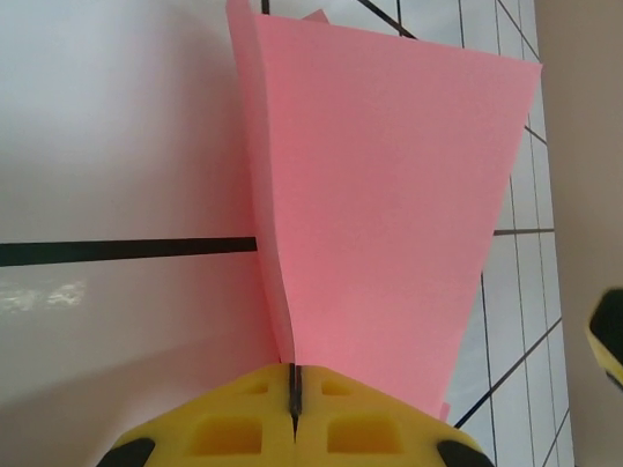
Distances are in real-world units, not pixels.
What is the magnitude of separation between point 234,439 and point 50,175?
0.191ft

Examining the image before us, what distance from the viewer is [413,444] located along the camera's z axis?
0.210ft

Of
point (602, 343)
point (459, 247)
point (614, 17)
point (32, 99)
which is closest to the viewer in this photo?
point (32, 99)

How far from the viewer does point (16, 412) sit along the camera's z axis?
0.077 m

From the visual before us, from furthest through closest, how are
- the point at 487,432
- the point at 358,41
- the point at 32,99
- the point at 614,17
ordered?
the point at 614,17
the point at 487,432
the point at 358,41
the point at 32,99

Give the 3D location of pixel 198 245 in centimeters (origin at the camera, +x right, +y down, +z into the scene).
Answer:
(-2.8, 0.3, 11.2)

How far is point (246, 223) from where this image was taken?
126 millimetres

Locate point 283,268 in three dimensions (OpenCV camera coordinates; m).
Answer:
(-0.007, 0.008, 0.110)

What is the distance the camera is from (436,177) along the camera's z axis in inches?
4.69

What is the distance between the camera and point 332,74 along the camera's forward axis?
105 mm

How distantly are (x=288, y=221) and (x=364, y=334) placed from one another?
1.48 inches

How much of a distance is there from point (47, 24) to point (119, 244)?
0.148ft

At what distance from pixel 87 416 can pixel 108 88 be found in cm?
6.7

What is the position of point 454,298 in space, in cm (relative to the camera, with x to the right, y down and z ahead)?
(4.0, 1.8, 13.0)

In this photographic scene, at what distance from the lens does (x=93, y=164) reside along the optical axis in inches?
3.56

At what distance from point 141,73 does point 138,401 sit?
72 mm

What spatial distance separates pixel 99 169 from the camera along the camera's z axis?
0.300 feet

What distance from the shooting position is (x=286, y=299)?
0.113 m

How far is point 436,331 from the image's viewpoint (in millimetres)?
130

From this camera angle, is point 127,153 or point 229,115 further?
point 229,115

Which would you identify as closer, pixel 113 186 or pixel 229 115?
pixel 113 186

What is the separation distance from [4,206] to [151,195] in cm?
3.1

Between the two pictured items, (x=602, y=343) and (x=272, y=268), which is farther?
(x=602, y=343)
